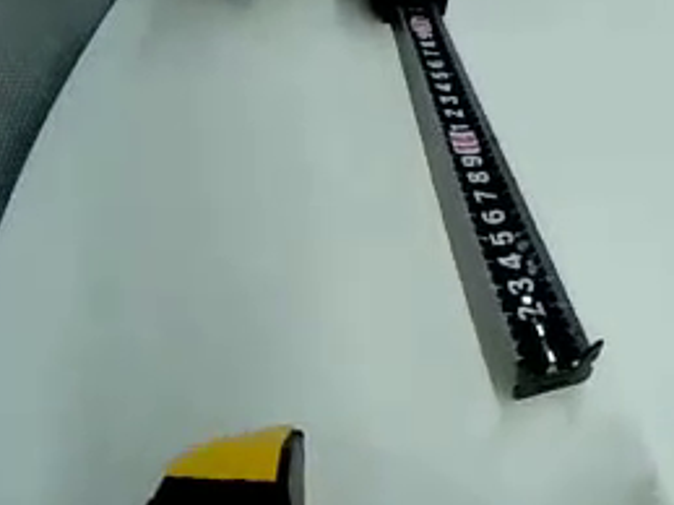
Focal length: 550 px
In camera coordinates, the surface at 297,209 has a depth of 22 centimetres.
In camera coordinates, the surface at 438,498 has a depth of 14 centimetres.
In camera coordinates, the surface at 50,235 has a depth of 24 centimetres.
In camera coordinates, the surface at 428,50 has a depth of 26 centimetres.
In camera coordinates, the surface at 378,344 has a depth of 18 centimetres.
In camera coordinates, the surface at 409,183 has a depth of 22 centimetres.
